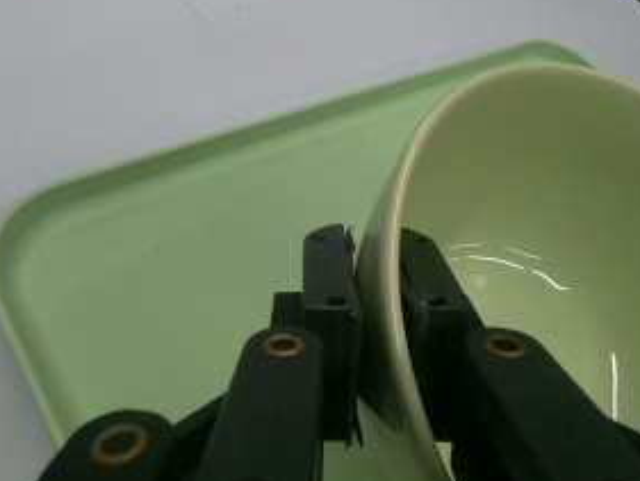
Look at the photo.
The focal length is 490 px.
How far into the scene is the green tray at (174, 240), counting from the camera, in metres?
approx. 0.188 m
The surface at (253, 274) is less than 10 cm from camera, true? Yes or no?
no
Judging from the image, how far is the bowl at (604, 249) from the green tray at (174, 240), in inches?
approx. 5.7 in
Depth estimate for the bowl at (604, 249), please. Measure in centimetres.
approx. 13.7 cm
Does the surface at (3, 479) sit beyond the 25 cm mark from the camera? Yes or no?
no
